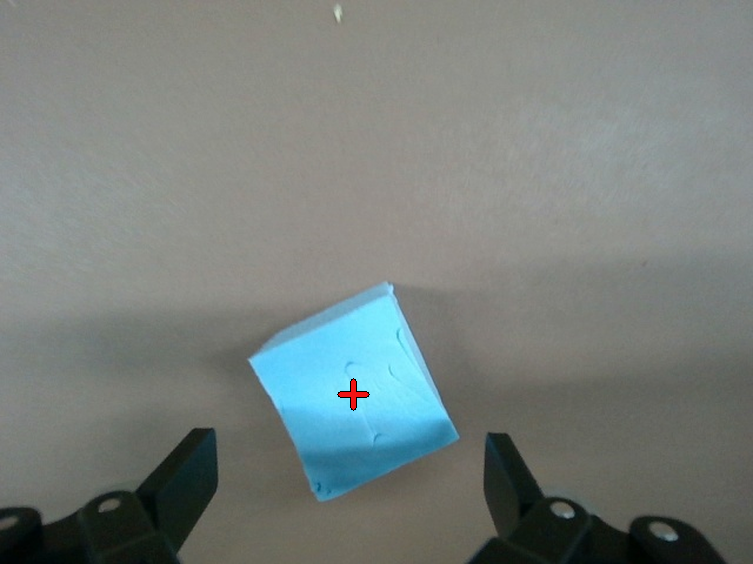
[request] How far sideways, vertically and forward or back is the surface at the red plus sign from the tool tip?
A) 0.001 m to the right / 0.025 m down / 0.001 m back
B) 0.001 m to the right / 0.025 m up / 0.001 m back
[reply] B)
